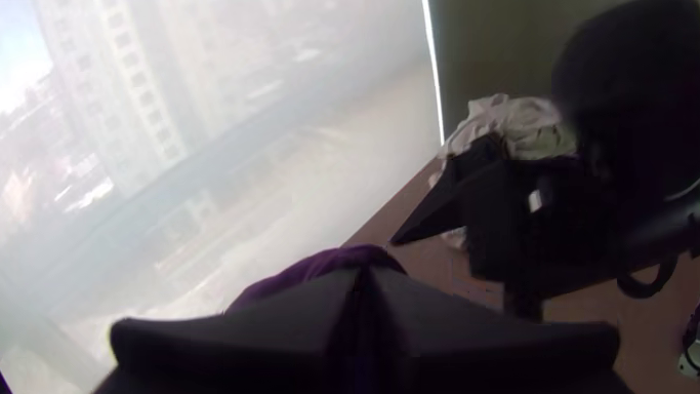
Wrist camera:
Q1. Compute the depth of the spot at column 132, row 141 in camera coordinates. [centimeters] Digits only.
A1. 55.4

Q2. Compute the depth of the spot at column 98, row 76 in camera coordinates. [centimeters] Digits only.
A2. 46.6

Q3. Compute the depth of the spot at column 493, row 125 in camera coordinates. [centimeters] Digits only.
A3. 57.6

Q4. Compute the depth of the spot at column 85, row 47 in camera coordinates. [centimeters] Digits only.
A4. 42.8

Q5. Compute the depth of the spot at column 235, row 238 in camera coordinates. [centimeters] Digits only.
A5. 78.3

Q6. Compute the depth of the spot at column 300, row 191 in camera coordinates. [centimeters] Digits only.
A6. 86.9

Q7. Work out how far the spot at column 233, row 215 is from the camera's viewpoint. [centimeters] Digits only.
A7. 76.2

